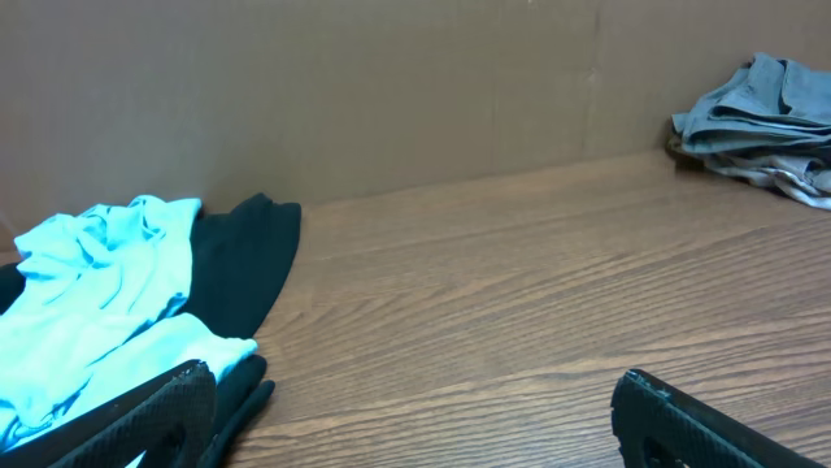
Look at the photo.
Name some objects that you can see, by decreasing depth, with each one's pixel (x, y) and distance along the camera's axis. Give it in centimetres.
1. light blue cloth: [770, 103]; 55.4 cm
2. gray-blue folded cloth: [769, 125]; 49.8 cm
3. black cloth: [243, 258]; 46.0 cm
4. light blue cloth: [96, 278]; 44.4 cm
5. light blue cloth: [172, 342]; 32.9 cm
6. black cloth: [240, 395]; 29.8 cm

